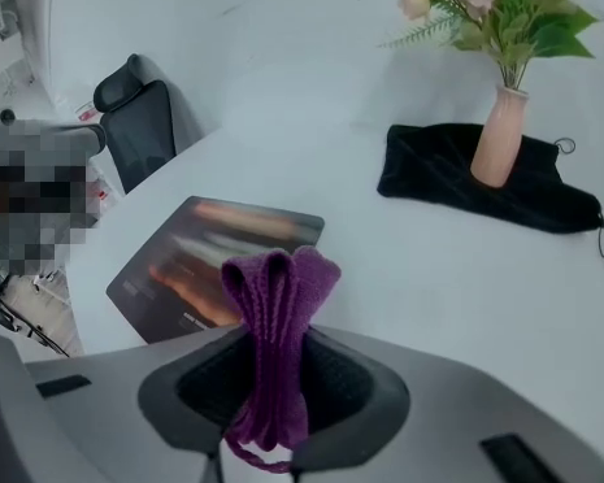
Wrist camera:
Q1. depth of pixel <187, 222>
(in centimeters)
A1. About 25 centimeters.

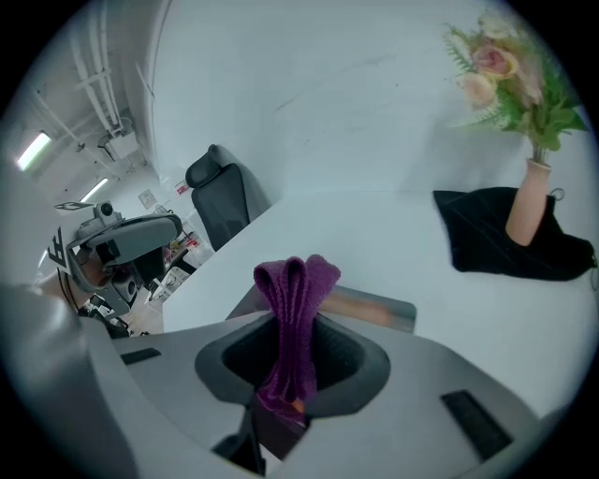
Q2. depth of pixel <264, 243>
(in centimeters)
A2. About 35 centimeters.

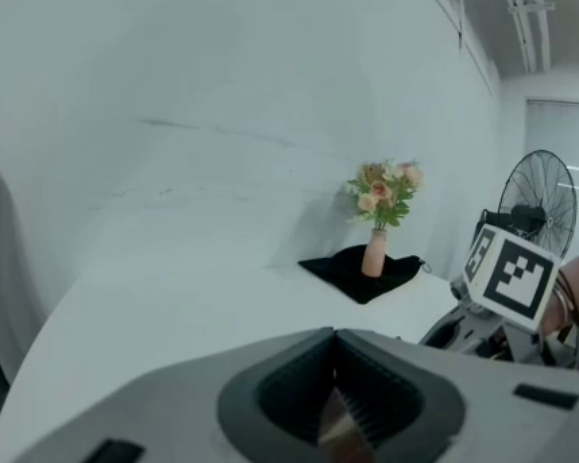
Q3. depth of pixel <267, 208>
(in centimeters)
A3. About 49 centimeters.

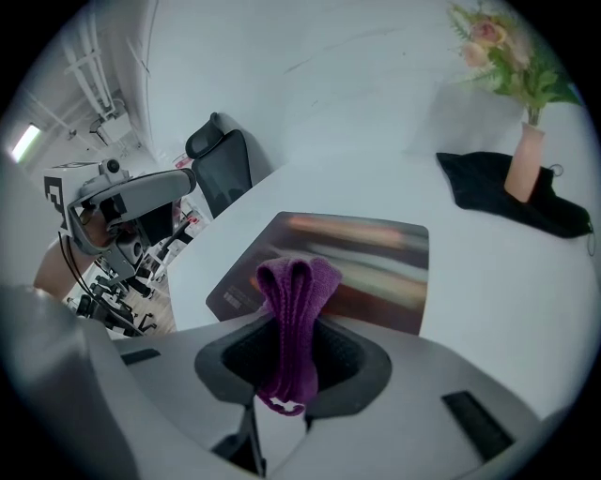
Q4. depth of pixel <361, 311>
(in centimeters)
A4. About 11 centimeters.

